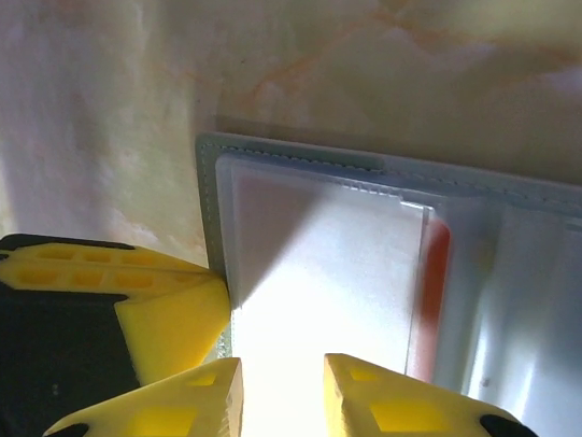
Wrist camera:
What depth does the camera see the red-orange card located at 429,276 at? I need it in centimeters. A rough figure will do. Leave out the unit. 9
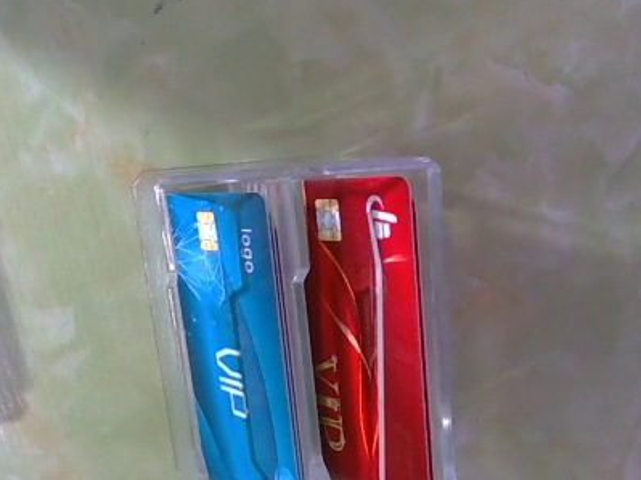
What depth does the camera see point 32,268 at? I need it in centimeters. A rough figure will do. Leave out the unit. 21
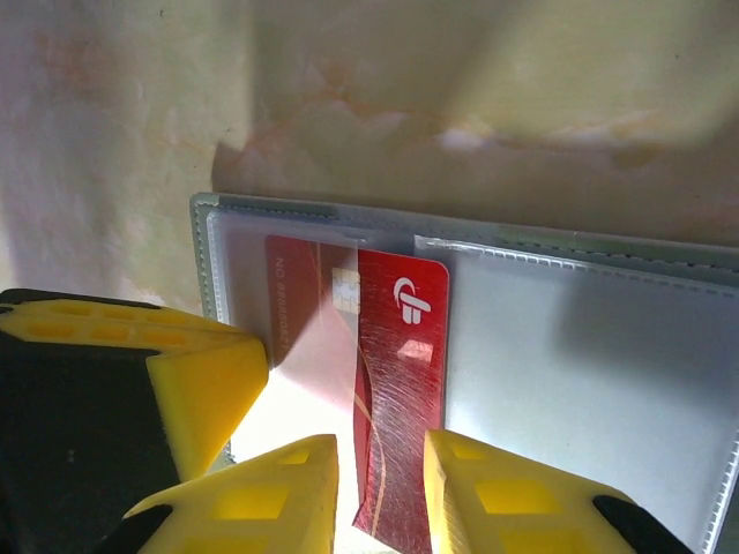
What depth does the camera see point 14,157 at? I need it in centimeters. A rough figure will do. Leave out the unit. 24
